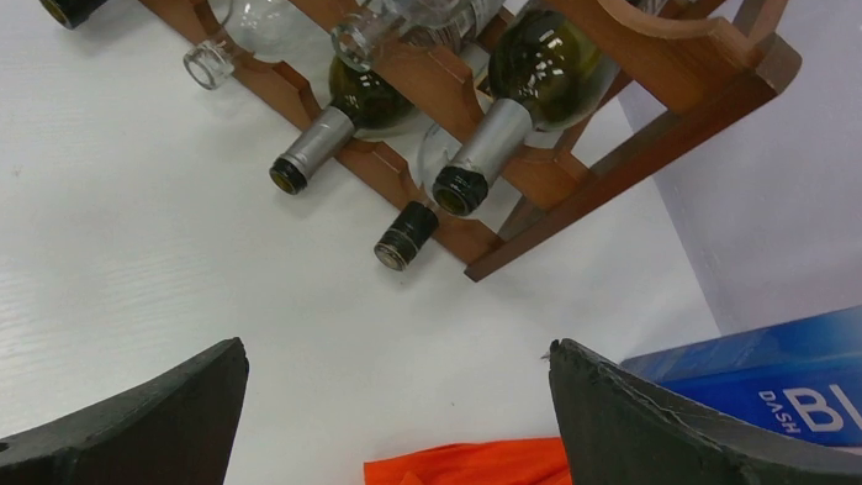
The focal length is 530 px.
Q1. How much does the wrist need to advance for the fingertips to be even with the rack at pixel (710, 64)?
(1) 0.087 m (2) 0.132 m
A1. 2

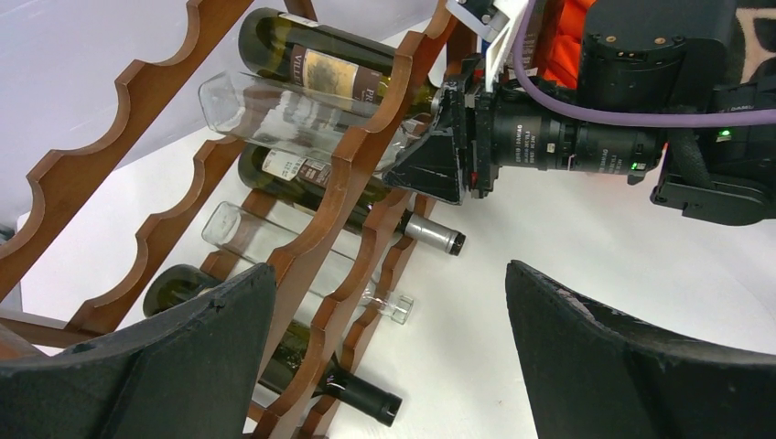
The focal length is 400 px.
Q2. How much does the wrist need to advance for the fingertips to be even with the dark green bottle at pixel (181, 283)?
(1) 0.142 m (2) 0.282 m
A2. 1

